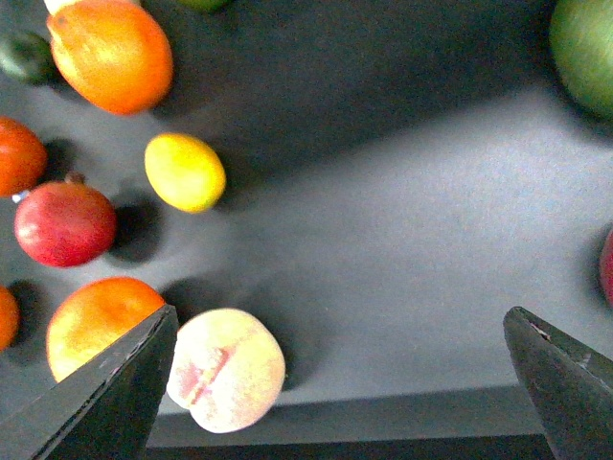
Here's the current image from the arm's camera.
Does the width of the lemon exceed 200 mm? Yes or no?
no
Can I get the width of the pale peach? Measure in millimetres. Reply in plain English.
The breadth of the pale peach is about 84 mm.
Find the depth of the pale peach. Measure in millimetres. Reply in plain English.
The distance between the lens and the pale peach is 244 mm.
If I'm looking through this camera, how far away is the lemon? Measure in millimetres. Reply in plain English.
The distance from the camera to the lemon comes out to 297 mm.
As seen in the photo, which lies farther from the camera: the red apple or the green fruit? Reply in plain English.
Of the red apple and the green fruit, the more distant from the viewpoint is the red apple.
